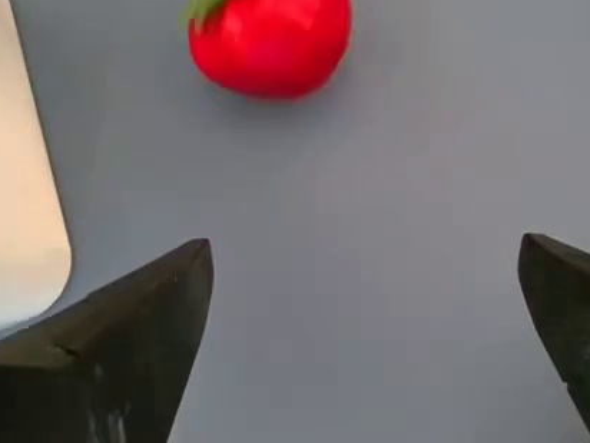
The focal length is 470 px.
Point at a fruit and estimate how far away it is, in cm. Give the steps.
Location: (272, 15)
Opposite edges: (185, 12), (351, 12)
Apparent size = 351 − 185 = 166 px
Physical size ≈ 6.5 cm
Depth = focal length × physical size / apparent size = 470 × 6.5 / 166 = 18.4 cm
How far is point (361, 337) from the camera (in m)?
0.196
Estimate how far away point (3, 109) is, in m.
0.187
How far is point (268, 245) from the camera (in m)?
0.206
